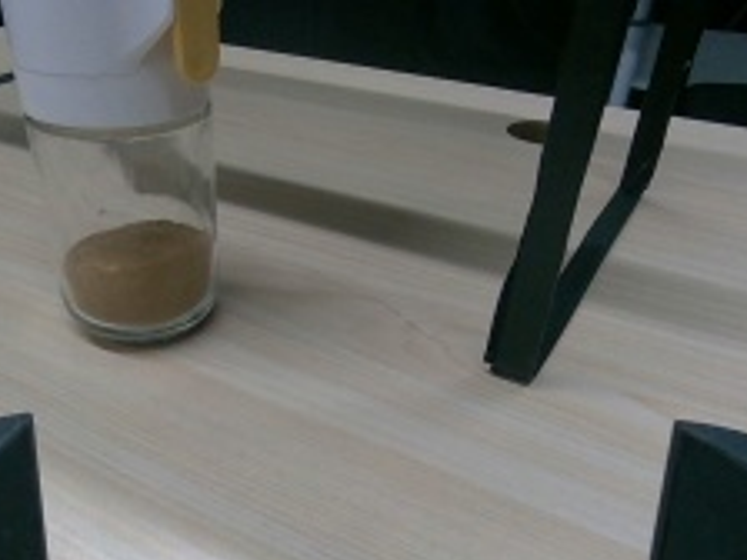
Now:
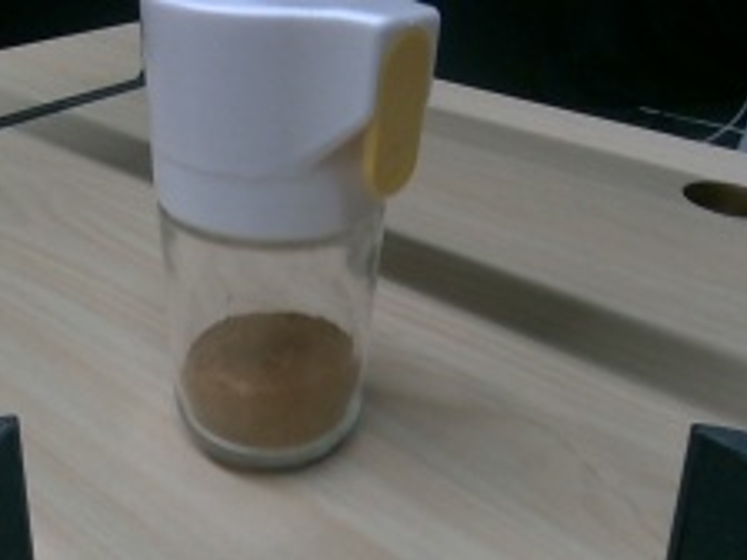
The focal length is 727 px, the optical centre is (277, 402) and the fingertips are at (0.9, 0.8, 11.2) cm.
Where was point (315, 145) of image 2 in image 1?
[137, 43]
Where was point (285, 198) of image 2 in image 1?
[121, 91]
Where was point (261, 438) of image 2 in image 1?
[133, 315]
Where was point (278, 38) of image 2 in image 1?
out of view
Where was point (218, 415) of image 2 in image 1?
[95, 297]
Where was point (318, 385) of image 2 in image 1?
[174, 259]
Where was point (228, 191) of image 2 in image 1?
[76, 89]
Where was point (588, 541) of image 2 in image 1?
[407, 371]
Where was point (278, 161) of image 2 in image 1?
[110, 58]
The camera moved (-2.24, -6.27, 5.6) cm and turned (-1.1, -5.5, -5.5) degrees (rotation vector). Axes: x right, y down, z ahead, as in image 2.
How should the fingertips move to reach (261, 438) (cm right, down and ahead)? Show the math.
Same point in image 1: (133, 315)
Lens distortion: small
Without the rotation = (133, 315) rotated by (1.1, 5.5, 5.5) degrees = (214, 292)
Shift in y = 292 - 438 = -146 px
Pixels from centre = 292 - 402 = -110 px
Depth = (focal length · move down - pixels from centre · move ahead) / shift = (727 · (-6.27) - (-110) · 5.6) / (-146) = (-4558.29 - (-616)) / (-146) = -3942.29 / (-146) = 27.0 cm
Right of the camera = (x - centre x) · depth / focal length = (261 - 277) · 27.0 / 727 = -0.6 cm
Down from the camera = (y - centre y) · depth / focal length = (438 - 402) · 27.0 / 727 = 1.3 cm
Offset = (right, down, depth) - fingertips = (-0.6, 1.3, 27.0) - (0.9, 0.8, 11.2) = (-1.5, 0.5, 15.8) cm
Between the fingers? no
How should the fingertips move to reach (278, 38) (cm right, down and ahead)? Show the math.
Same point in image 1: out of view, so can't triangulate
Estimated depth ≈ 19.8 cm
Right of the camera = (x - centre x) · depth / focal length = (278 - 277) · 19.8 / 727 = 0.0 cm
Down from the camera = (y - centre y) · depth / focal length = (38 - 402) · 19.8 / 727 = -9.9 cm
Offset = (right, down, depth) - fingertips = (0.0, -9.9, 19.8) - (0.9, 0.8, 11.2) = (-0.9, -10.7, 8.6) cm
Between the fingers? no
